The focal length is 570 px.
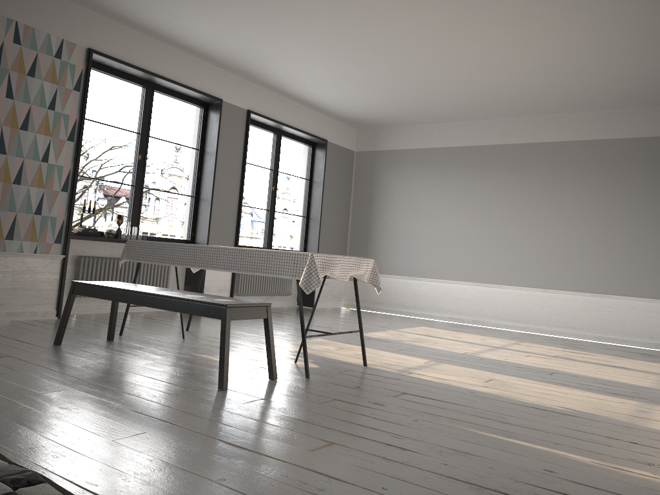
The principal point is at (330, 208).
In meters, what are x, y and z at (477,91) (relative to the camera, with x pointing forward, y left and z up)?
(7.16, -1.86, 1.46)

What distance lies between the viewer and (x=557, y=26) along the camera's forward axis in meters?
5.13

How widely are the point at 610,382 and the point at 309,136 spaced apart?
5.52m

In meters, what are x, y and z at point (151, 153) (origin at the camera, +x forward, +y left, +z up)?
(43.72, 13.66, 4.25)

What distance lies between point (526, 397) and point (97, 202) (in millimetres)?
40482

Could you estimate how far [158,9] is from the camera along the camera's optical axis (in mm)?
5448

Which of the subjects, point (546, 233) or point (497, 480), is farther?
point (546, 233)

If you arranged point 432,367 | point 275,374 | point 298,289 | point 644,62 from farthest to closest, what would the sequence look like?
point 644,62
point 432,367
point 298,289
point 275,374

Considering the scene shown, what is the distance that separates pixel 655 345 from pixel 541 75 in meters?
3.55

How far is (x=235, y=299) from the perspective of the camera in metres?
3.57

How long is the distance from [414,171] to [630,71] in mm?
3598

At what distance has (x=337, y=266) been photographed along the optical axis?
3.82 metres

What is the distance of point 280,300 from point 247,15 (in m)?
4.48

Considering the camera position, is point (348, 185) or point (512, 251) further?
point (348, 185)

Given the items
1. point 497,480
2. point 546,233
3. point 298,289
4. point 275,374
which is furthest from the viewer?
point 546,233

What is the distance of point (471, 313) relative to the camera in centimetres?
822

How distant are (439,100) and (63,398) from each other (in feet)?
20.2

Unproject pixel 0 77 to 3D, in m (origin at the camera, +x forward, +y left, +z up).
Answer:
(4.92, 2.84, 1.14)

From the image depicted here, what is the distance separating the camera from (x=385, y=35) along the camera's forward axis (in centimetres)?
563

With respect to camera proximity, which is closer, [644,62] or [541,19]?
[541,19]

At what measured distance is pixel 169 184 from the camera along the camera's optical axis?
4521 cm

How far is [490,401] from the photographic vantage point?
3331mm

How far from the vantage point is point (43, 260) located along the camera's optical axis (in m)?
5.25
